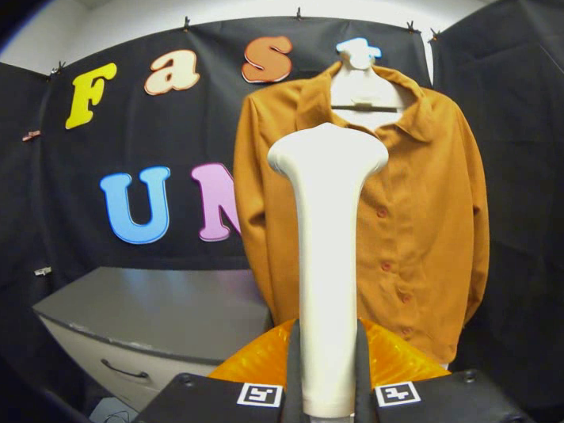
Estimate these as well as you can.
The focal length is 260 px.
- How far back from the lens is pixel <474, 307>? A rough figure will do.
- 18 in.
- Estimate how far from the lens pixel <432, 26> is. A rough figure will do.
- 35 in.
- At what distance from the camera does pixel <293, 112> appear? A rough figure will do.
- 15 in.
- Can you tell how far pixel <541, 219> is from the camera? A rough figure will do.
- 18 in.
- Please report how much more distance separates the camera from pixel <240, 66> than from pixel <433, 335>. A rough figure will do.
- 19 in.
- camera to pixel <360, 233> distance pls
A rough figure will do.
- 15 in.
